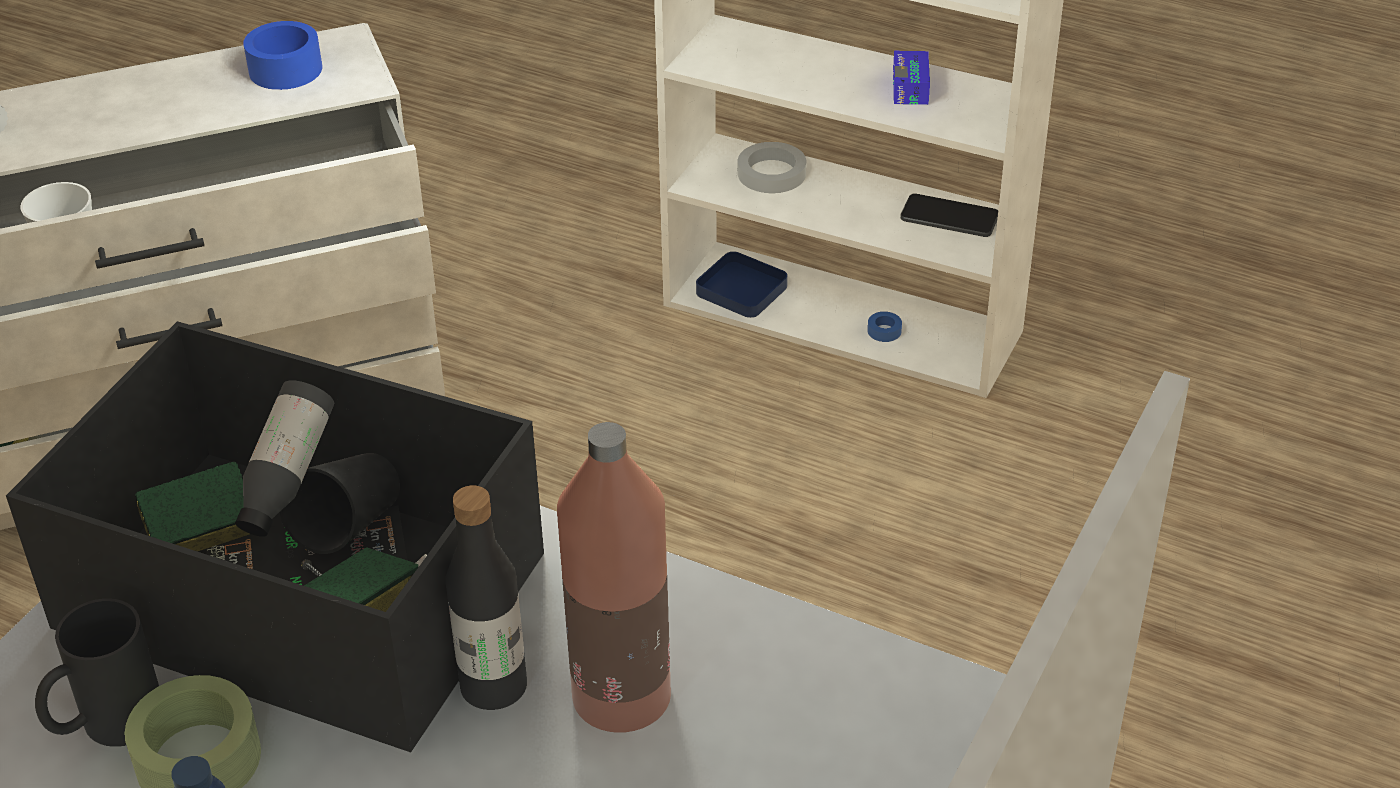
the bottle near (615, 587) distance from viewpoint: 5 ft.
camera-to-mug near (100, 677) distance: 5 ft.
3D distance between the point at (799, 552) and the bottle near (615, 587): 4 ft.
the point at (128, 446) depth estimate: 6 ft.
